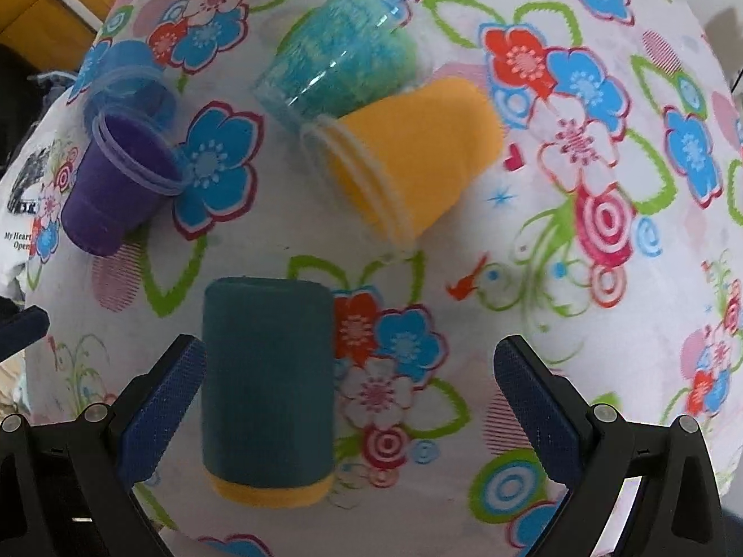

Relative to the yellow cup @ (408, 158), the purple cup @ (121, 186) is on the left in the image.
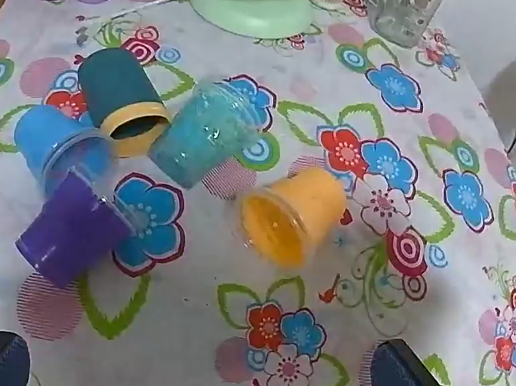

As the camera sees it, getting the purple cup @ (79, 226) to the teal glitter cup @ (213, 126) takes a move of 0.10 metres to the right, 0.08 metres up and 0.05 metres forward.
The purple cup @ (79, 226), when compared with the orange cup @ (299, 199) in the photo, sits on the left.
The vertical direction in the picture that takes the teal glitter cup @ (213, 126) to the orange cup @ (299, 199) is down.
